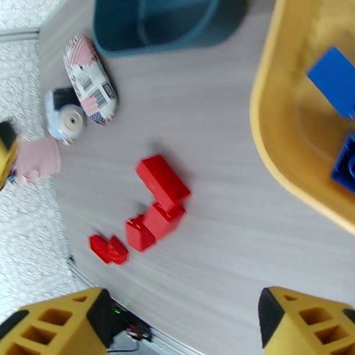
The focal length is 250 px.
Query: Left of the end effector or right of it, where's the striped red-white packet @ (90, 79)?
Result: Left.
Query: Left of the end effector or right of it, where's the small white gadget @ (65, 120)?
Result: Left.
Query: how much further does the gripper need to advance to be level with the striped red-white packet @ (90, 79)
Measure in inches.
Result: 11 inches.
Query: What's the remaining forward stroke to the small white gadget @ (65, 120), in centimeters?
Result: 30 centimeters.
